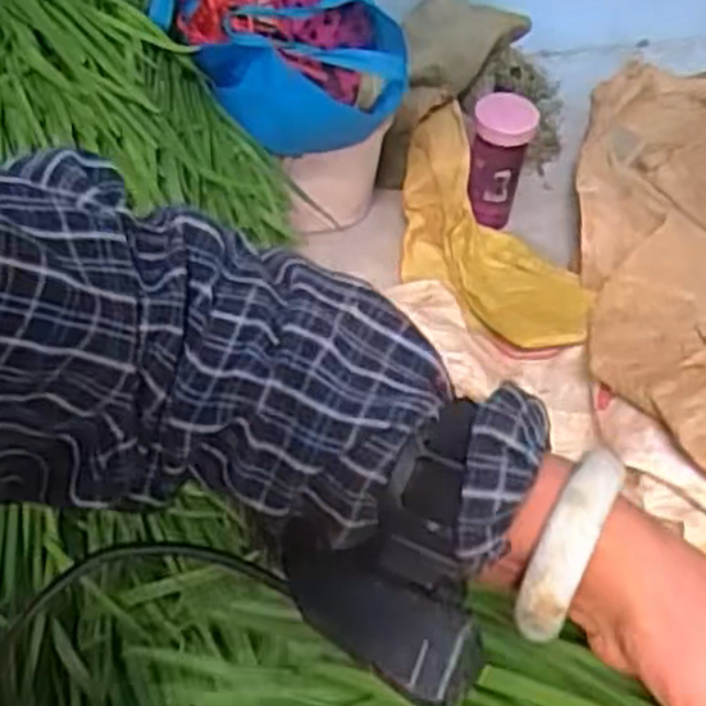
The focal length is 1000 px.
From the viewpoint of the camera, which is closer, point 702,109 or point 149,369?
point 149,369

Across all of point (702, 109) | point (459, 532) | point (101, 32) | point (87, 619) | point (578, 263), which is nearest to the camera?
point (459, 532)

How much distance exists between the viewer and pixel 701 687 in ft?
1.029

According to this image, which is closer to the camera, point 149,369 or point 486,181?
point 149,369

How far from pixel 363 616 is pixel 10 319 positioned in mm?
160

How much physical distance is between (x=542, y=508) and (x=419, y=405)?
2.13 inches

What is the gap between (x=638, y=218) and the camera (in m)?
1.093

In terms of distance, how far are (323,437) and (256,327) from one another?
4.7cm

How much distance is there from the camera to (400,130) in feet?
3.704

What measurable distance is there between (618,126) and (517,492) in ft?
3.222

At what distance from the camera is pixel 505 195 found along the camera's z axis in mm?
1129

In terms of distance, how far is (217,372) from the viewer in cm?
35.1

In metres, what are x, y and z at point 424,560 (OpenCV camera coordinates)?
(0.025, 0.071, 0.350)

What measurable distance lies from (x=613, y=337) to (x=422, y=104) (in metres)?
0.341

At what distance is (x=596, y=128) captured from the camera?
1.235 meters

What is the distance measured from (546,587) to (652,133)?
1.013 meters

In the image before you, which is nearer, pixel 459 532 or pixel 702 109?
pixel 459 532

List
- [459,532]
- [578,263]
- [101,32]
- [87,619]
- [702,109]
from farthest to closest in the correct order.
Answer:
1. [702,109]
2. [578,263]
3. [101,32]
4. [87,619]
5. [459,532]

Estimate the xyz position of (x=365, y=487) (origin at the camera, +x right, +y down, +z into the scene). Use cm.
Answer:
(0.4, 4.7, 35.4)

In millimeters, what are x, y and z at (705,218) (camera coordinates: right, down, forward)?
(406, -155, 1149)

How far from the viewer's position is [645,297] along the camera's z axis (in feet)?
3.261

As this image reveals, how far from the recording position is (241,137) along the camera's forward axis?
1.000m

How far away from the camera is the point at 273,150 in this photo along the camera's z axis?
101.5 cm
